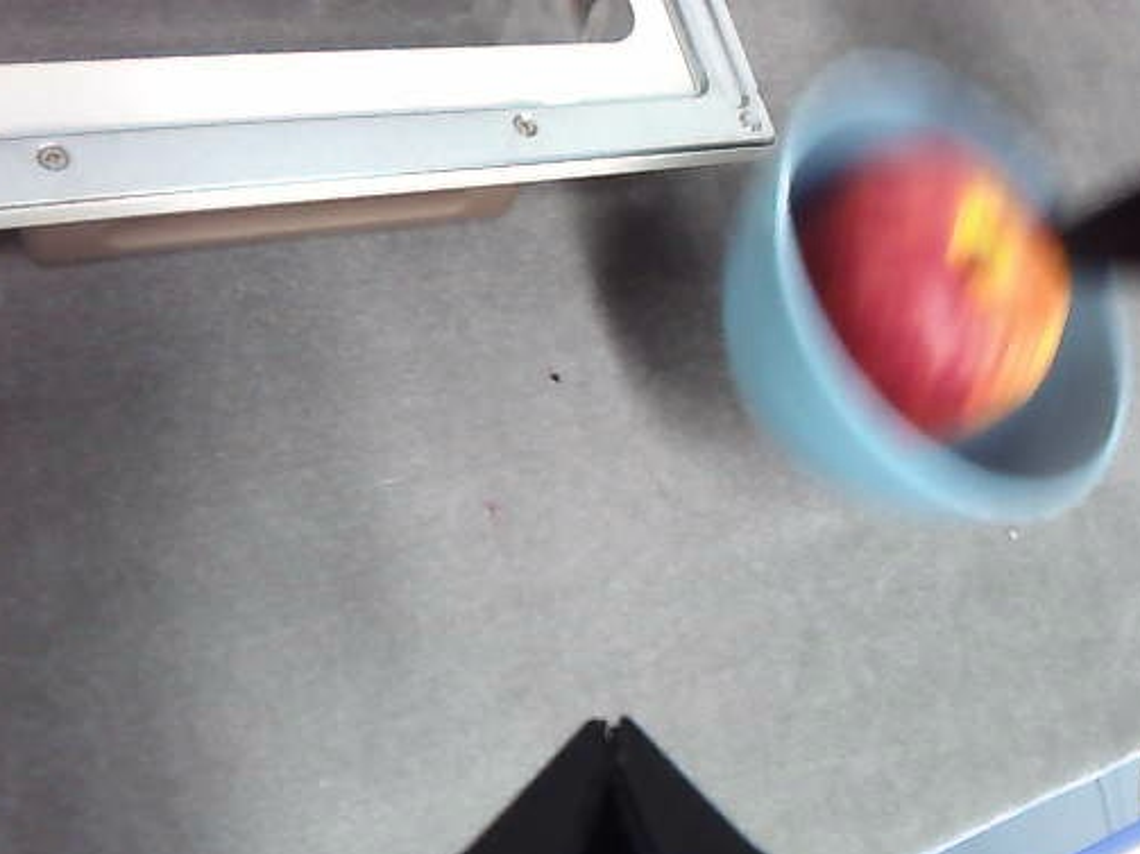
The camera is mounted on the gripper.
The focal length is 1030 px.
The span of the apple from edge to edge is 6.6 cm.
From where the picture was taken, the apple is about 27.9 cm away.
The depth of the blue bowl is 30.3 cm.
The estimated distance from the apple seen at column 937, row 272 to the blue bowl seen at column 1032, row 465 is 6.6 cm.
